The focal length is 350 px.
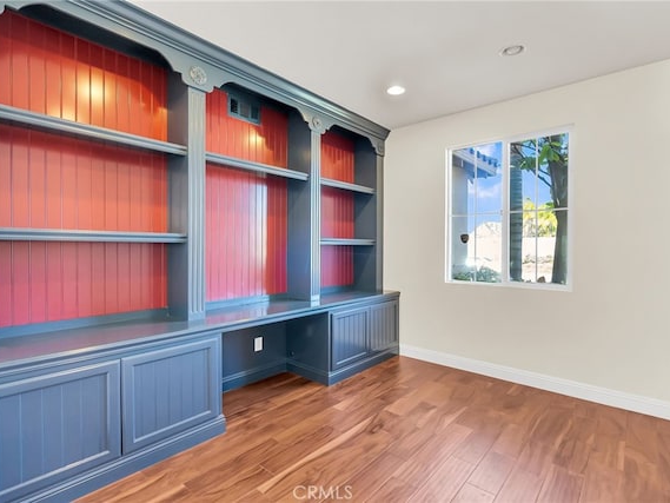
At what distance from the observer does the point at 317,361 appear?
11.2ft

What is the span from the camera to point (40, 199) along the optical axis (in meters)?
2.17

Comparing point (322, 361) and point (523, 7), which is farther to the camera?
point (322, 361)

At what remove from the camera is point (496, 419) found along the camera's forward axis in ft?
8.70

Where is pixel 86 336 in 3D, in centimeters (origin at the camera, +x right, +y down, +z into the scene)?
(-147, 50, 212)

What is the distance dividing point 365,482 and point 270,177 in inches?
105

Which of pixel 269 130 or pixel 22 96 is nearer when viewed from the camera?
pixel 22 96

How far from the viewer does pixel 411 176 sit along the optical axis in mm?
4102

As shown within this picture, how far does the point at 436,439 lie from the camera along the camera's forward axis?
240cm

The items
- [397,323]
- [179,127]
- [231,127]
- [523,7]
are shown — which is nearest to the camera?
[523,7]

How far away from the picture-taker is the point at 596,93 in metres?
2.89

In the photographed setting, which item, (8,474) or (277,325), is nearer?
(8,474)

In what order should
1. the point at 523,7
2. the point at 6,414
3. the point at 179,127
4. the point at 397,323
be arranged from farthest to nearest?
the point at 397,323 → the point at 179,127 → the point at 523,7 → the point at 6,414

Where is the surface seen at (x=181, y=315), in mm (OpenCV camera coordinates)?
(-1120, 467, 2602)

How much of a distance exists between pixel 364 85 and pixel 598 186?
7.09 feet

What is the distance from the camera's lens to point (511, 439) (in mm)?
2377

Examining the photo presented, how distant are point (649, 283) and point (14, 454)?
4125mm

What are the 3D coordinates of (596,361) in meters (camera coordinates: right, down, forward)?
(2.20, 0.92, 2.91)

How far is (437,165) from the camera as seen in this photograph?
153 inches

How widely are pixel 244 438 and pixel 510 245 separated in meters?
2.92

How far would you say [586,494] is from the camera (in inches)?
72.9

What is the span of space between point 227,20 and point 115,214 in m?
1.49

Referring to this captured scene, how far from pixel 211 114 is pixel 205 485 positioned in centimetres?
271
